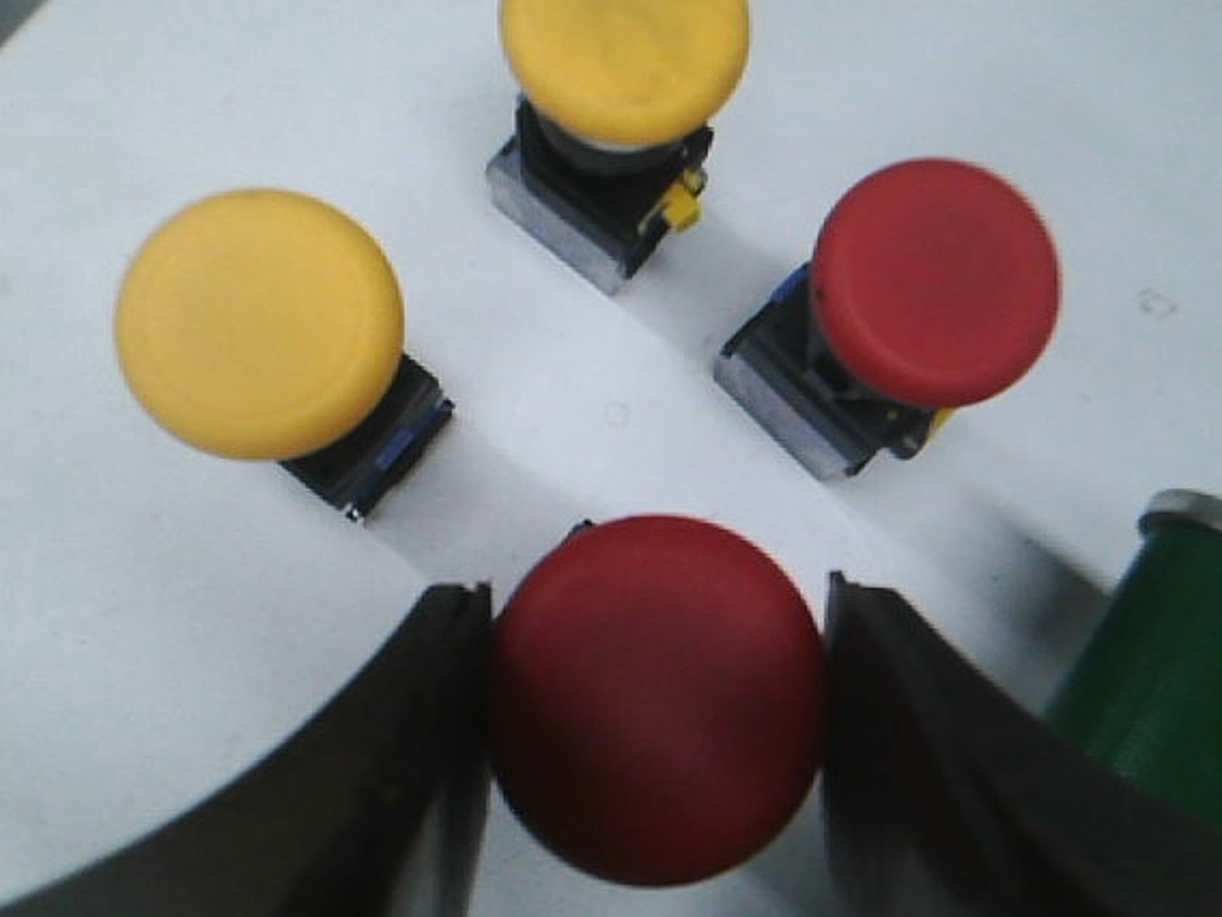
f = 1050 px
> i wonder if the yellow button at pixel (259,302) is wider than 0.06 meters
No.
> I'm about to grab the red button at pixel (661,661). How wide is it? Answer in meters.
0.037 meters.
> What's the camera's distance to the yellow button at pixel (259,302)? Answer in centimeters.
14.5 centimeters.
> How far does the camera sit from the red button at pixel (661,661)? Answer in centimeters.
11.8 centimeters.
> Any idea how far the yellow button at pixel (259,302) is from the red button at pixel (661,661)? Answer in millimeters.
75 millimeters.
